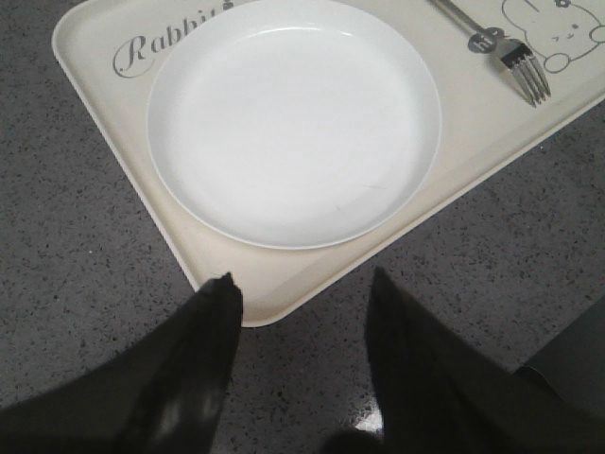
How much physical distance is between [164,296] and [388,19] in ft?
0.823

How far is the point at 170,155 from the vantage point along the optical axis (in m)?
0.292

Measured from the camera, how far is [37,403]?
6.7 cm

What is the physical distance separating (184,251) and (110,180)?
0.071 metres

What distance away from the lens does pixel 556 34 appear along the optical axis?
13.37 inches

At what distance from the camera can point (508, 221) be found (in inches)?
11.24

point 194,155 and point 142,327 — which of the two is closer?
point 142,327

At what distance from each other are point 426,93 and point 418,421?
0.255m

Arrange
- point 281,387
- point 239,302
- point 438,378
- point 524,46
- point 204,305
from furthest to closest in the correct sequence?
point 524,46 → point 281,387 → point 239,302 → point 204,305 → point 438,378

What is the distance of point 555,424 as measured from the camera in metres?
0.064

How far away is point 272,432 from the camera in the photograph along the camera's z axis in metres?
0.240

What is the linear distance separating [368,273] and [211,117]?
0.146m

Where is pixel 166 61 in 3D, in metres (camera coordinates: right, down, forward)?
(-0.090, -0.095, 0.306)

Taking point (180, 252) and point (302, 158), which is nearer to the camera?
point (180, 252)

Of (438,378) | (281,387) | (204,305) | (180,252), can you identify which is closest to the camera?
(438,378)

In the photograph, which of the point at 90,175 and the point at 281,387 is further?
the point at 90,175

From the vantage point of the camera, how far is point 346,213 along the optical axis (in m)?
0.284

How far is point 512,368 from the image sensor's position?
25.2 cm

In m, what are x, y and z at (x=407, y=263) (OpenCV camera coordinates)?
(0.062, 0.034, 0.275)

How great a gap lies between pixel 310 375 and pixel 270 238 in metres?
0.079

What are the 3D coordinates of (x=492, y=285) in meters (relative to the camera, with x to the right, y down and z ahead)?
(0.110, 0.046, 0.270)

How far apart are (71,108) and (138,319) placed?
0.508ft

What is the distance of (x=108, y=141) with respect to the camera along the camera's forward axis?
11.52 inches
